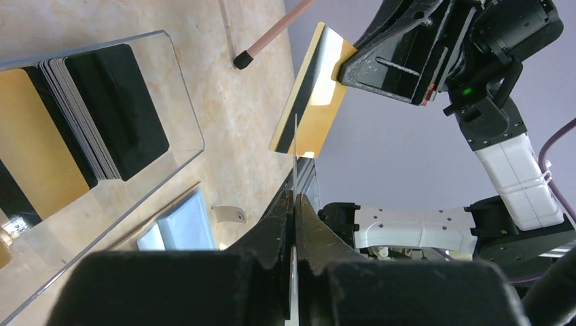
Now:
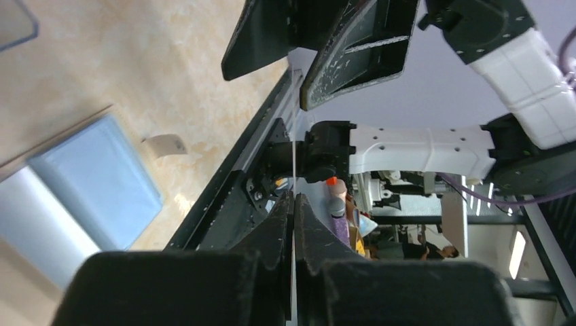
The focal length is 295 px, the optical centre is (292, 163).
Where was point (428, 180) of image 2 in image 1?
[415, 260]
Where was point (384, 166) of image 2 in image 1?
[384, 241]
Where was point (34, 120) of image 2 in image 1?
[162, 191]
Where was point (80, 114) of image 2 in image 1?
[183, 187]
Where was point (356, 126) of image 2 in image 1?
[359, 207]
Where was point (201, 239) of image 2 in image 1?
hidden
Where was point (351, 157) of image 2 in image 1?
[355, 233]
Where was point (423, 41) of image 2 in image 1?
[416, 142]
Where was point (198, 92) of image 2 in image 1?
[246, 171]
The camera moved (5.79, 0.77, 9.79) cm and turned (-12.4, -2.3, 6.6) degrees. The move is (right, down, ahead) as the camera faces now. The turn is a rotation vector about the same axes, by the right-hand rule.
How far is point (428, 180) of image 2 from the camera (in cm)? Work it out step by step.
In image 1: (415, 260)
Lens distortion: small
Without the rotation = (415, 260) rotated by (12.4, 2.3, -6.6) degrees = (430, 179)
Parallax in x = 430 − 428 = 2 px, too small to triangulate
Depth by eye ≈ 96.5 cm
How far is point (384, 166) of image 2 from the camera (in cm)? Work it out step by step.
In image 1: (384, 241)
Lens distortion: small
Without the rotation = (384, 241) rotated by (12.4, 2.3, -6.6) degrees = (399, 165)
Parallax in x = 399 − 384 = 15 px
Pixels from centre = 399 − 292 = 107 px
Depth = (focal length × move right − pixels from centre × move ahead) ÷ parallax = (295 × 5.79 − 107 × 9.79) ÷ 15 = (1708.05 − 1047.53) ÷ 15 = 660.52 ÷ 15 = 44.0 cm
